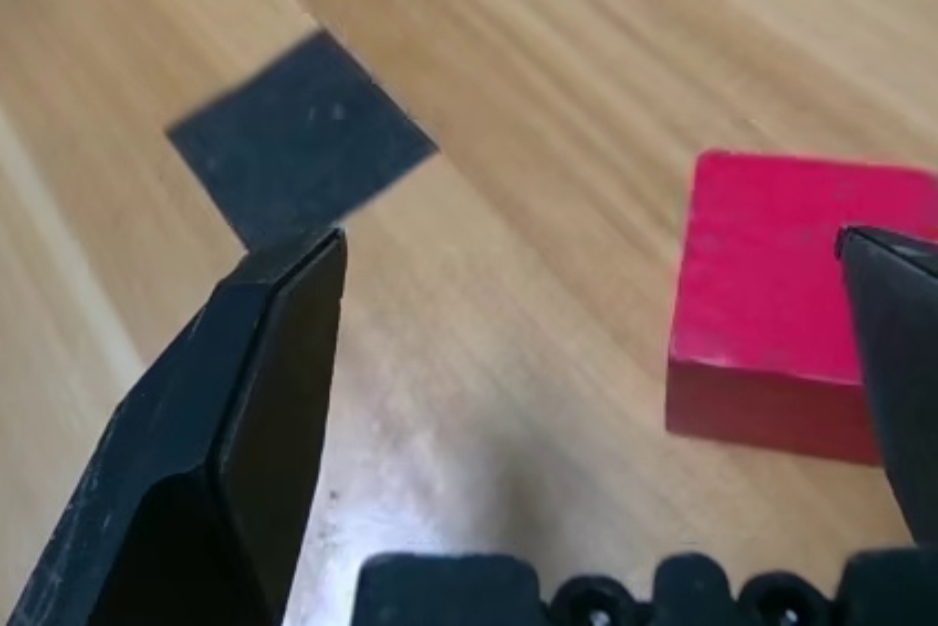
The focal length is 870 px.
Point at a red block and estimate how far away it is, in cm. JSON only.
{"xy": [766, 374], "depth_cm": 12.4}
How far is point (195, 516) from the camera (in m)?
0.079
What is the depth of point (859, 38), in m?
0.202
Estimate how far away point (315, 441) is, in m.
0.106
